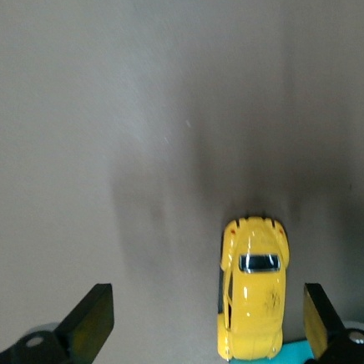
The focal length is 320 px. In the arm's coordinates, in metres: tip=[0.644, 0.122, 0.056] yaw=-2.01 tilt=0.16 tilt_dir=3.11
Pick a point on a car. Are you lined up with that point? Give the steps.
Car: at (252, 297)
Going straight down, the gripper lands at: (209, 232)
Gap right in the image ≈ 0.027 m
Gap up in the image ≈ -0.032 m
Image right, in the arm's axes = (cos(yaw), sin(yaw)) = (cos(-2.01), sin(-2.01)) = (-0.425, -0.905)
Image up, in the arm's axes = (-sin(yaw), cos(yaw)) = (0.905, -0.425)
Move = gap right × image right + gap up × image up = 0.027 × (-0.425, -0.905) + (-0.032) × (0.905, -0.425) = (-0.040, -0.011) m
Target = tip + move = (0.644, 0.122) + (-0.040, -0.011) = (0.604, 0.111) m
Distance to move = √((-0.040)² + (-0.011)²) = 0.041 m
Lined up (within 0.02 m)? 0.041 ≥ 0.02, so no
